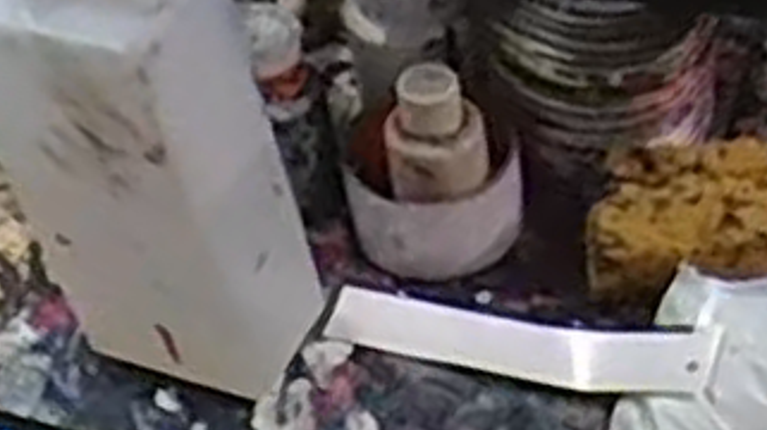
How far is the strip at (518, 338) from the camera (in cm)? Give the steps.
Edges: (324, 321), (712, 369)
Physical size ≈ 17.0 cm
Apparent size = √((712 − 324)² + (369 − 321)²) = 391 px
Focal length ≈ 1520 px
Distance from the camera = focal length × physical size / apparent size = 1520 × 17.0 / 391 = 66.1 cm
